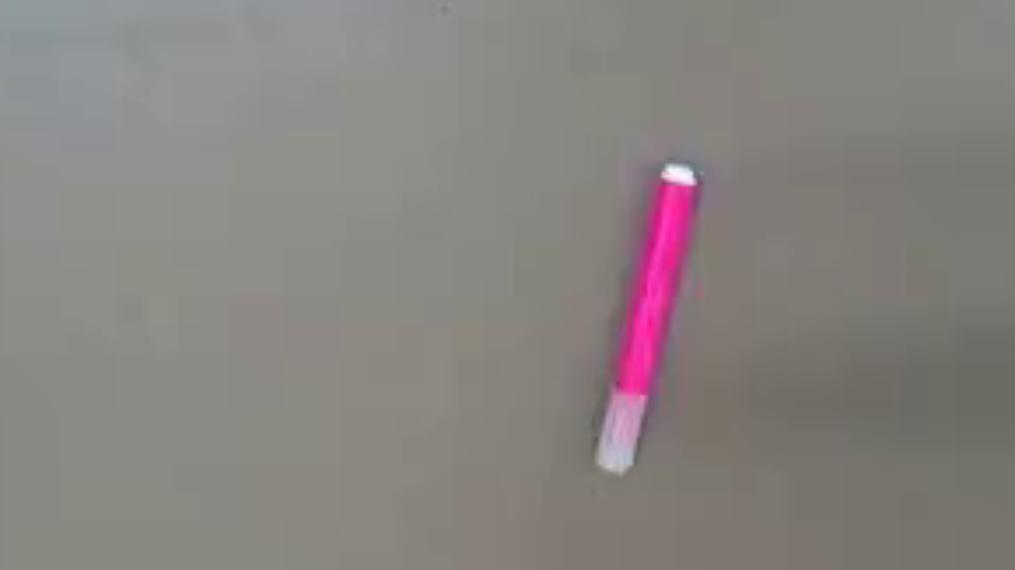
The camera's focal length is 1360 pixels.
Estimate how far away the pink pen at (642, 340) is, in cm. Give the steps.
Real span ≈ 13.2 cm
Endpoints: (612, 469), (684, 167)
Span in the image = √((684 − 612)² + (469 − 167)²) = 310 px
Distance from the camera = focal length × real span / span in the image = 1360 × 13.2 / 310 = 57.9 cm
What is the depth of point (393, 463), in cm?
59.3
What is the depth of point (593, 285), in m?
0.575
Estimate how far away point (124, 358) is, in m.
0.590
